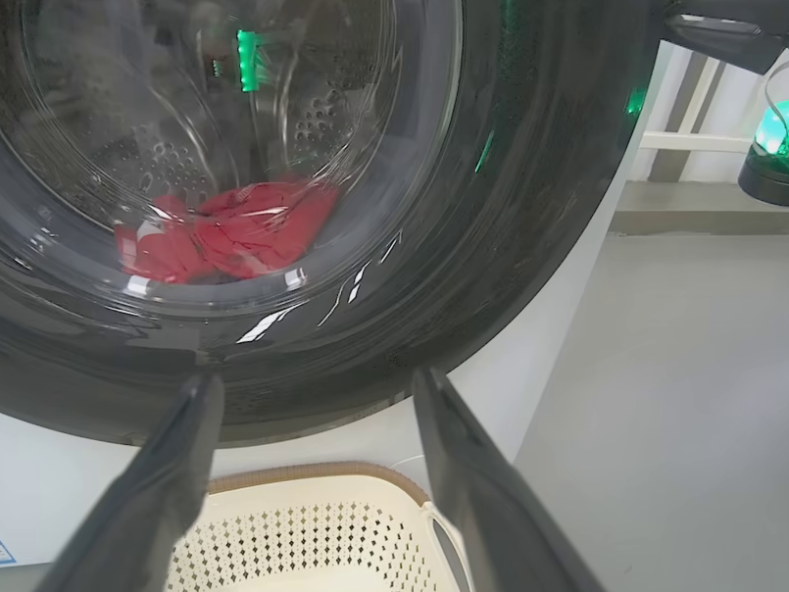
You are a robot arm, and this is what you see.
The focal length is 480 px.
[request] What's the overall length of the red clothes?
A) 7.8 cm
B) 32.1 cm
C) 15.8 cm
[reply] C
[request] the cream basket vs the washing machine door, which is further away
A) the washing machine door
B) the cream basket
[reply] B
